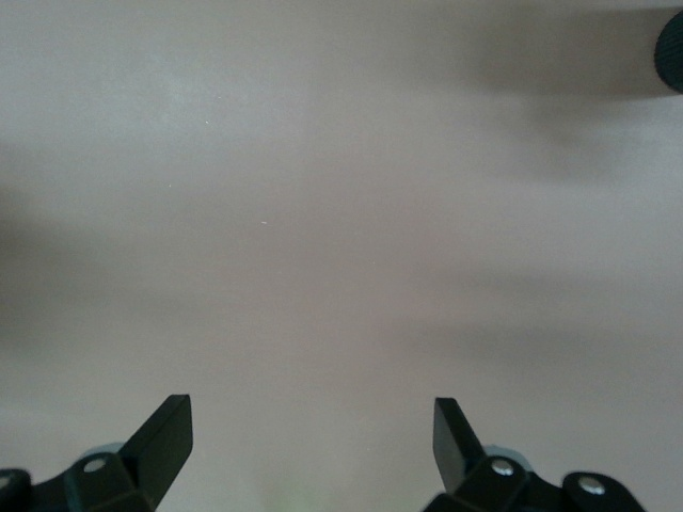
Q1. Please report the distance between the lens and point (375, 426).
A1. Its depth is about 602 millimetres.

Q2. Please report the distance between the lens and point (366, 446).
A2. Its depth is about 610 millimetres.

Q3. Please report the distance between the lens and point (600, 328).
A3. Its depth is about 554 millimetres.

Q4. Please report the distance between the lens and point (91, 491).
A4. Its depth is about 98 millimetres.

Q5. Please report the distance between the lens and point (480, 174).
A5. Its depth is about 520 millimetres.

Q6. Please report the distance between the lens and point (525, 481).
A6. Its depth is about 100 millimetres.

